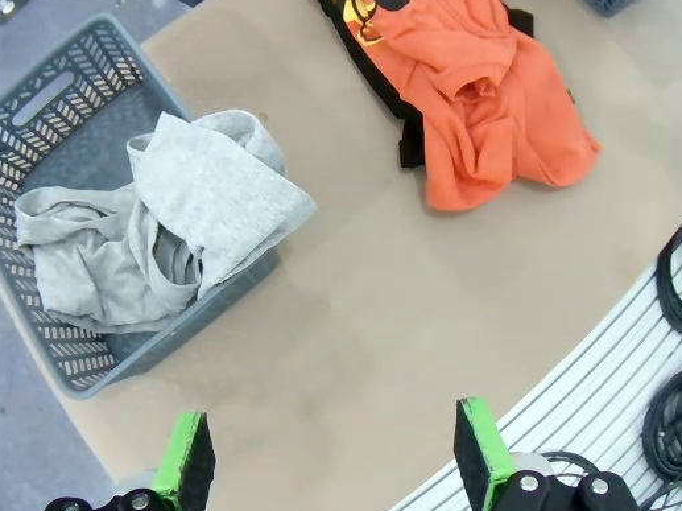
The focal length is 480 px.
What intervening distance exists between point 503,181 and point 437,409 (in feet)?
0.776

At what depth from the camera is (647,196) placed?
1.643ft

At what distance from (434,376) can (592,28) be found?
0.506m

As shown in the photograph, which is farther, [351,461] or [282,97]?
[282,97]

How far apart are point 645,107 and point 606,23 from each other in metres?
0.135

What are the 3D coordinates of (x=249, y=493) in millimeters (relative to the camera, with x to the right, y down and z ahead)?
(-92, 242, 438)

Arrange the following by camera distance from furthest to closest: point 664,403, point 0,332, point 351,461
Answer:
point 0,332
point 664,403
point 351,461

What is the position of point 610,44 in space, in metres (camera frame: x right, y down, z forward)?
(0.368, -0.290, 0.535)

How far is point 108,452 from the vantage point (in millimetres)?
440

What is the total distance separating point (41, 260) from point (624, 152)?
26.08 inches

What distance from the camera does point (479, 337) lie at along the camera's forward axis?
470 mm

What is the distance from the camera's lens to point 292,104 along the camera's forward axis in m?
0.505

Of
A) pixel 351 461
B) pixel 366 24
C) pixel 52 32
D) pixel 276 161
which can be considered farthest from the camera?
pixel 52 32

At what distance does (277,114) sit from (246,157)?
19.9cm

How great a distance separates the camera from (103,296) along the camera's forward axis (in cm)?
43.0

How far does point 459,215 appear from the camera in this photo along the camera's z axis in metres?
0.489

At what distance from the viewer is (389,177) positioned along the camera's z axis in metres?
0.494

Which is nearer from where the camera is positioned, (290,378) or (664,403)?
(290,378)

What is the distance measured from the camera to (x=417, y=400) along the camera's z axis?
458mm

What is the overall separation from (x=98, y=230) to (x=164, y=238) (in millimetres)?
73

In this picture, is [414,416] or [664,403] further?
[664,403]

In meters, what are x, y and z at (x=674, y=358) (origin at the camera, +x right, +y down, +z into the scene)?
(0.529, 0.159, 0.613)

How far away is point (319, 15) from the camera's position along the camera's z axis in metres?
0.526
